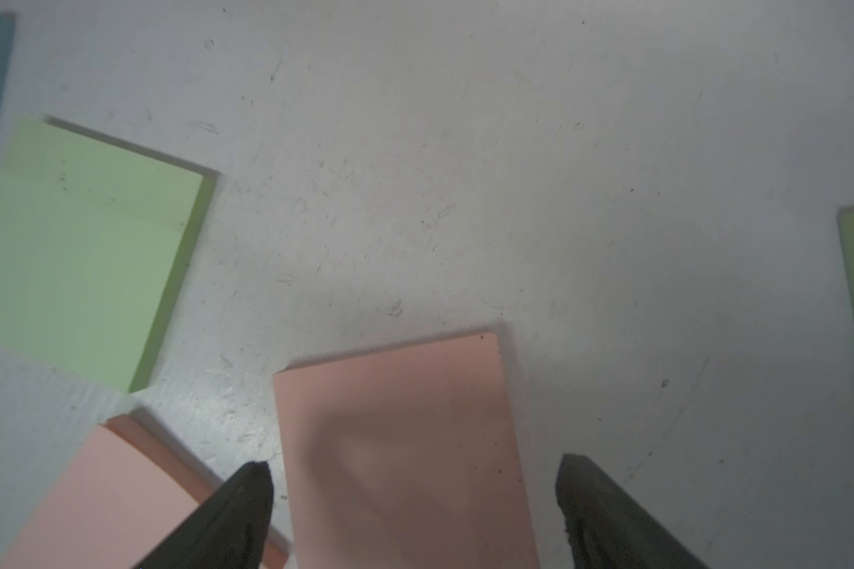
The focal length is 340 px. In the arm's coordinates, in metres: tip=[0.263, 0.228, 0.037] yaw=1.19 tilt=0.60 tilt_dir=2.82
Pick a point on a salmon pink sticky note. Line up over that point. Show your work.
Salmon pink sticky note: pixel (398, 405)
Where the gripper would land: (397, 444)
Gap right in the image ~ 0.001 m
Gap up in the image ~ 0.012 m
Image right, in the arm's axes = (cos(yaw), sin(yaw)) = (cos(1.19), sin(1.19)) = (0.372, 0.928)
Image up, in the arm's axes = (-sin(yaw), cos(yaw)) = (-0.928, 0.372)
Move = gap right * image right + gap up * image up = 0.001 * (0.372, 0.928) + 0.012 * (-0.928, 0.372) = (-0.011, 0.005) m
Goal = tip + move = (0.263, 0.228) + (-0.011, 0.005) = (0.252, 0.233) m
Length of the move = sqrt((-0.011)**2 + 0.005**2) = 0.012 m
Lined up already (within 0.02 m)? 0.012 < 0.02, so yes
